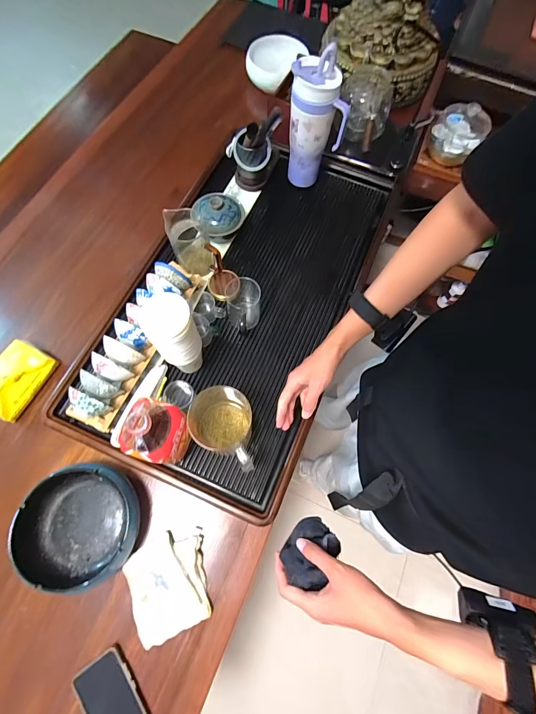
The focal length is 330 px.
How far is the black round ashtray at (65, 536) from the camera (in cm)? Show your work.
Endpoints: (9, 529), (140, 528)
Physical size ≈ 23.4 cm
Apparent size = √((140 - 9)² + (529 - 528)²) = 131 px
Distance = focal length × physical size / apparent size = 330 × 23.4 / 131 = 58.9 cm
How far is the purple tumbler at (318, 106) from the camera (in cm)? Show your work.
Endpoints: (322, 52), (316, 180)
Physical size ≈ 29.3 cm
Apparent size = √((322 - 316)² + (180 - 52)²) = 128 px
Distance = focal length × physical size / apparent size = 330 × 29.3 / 128 = 75.5 cm
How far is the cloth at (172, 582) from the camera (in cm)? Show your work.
Endpoints: (156, 534), (178, 634)
Physical size ≈ 18.2 cm
Apparent size = √((178 - 156)² + (634 - 534)²) = 102 px
Distance = focal length × physical size / apparent size = 330 × 18.2 / 102 = 58.9 cm
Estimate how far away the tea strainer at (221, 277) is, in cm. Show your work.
Endpoints: (214, 246), (218, 300)
Physical size ≈ 11.7 cm
Apparent size = √((218 - 214)² + (300 - 246)²) = 54 px
Distance = focal length × physical size / apparent size = 330 × 11.7 / 54 = 71.5 cm
